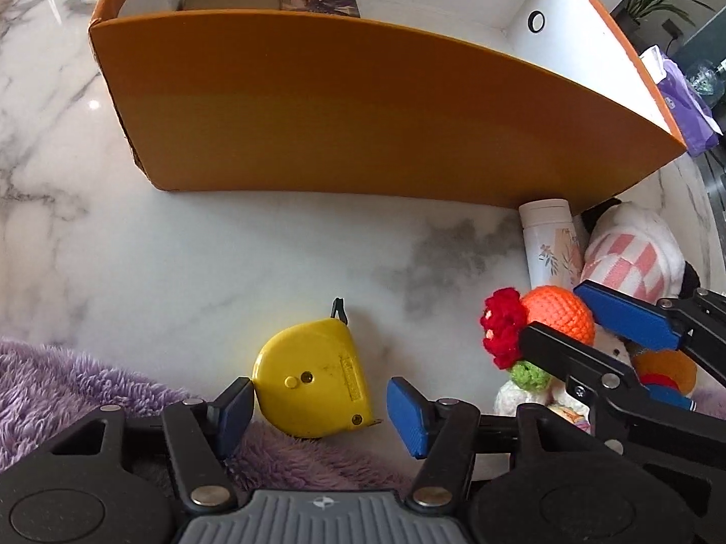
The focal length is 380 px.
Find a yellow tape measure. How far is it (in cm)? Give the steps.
Location: (314, 386)
Edges: (292, 326), (326, 436)
Size in the image = √((326 - 292)² + (436 - 326)²) = 115 px
Actual size ≈ 5.1 cm
Distance from the camera = focal length · actual size / size in the image = 380 · 5.1 / 115 = 16.9 cm
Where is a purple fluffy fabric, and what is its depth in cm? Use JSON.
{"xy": [18, 393], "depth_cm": 9.3}
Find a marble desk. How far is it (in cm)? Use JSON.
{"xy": [119, 272], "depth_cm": 17.6}
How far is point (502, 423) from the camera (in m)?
0.09
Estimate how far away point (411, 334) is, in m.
0.20
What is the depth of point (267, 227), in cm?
19.5
